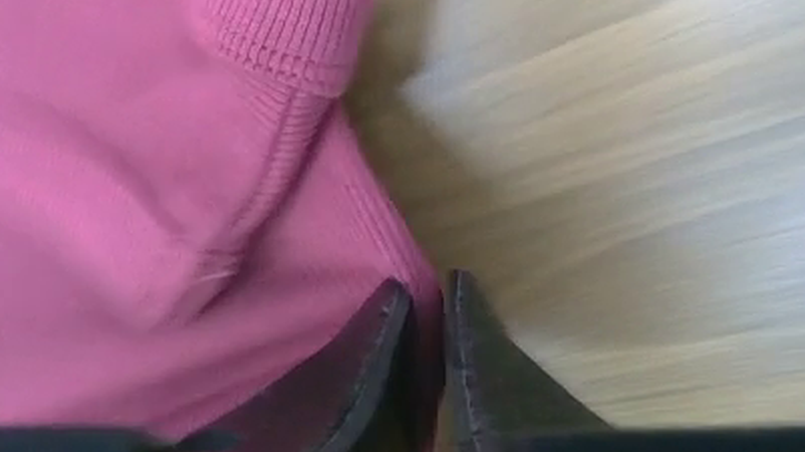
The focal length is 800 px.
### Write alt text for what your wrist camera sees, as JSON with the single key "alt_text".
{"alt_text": "Close-up of a pink knit garment lying on a wooden surface, with dark gripper fingers at its edge."}

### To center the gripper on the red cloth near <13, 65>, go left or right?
left

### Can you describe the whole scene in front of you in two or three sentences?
A pink knit garment with ribbed trim fills the left side of the view, lying on a light wood-grain surface. My dark gripper fingers reach in from the bottom, right at the edge of the fabric. The picture is somewhat blurry.

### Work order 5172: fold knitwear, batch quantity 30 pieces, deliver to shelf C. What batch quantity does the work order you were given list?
30 pieces

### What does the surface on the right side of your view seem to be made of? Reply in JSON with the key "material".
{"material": "wood or a wood-look laminate"}

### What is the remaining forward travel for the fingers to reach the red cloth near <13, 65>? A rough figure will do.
about 55 mm

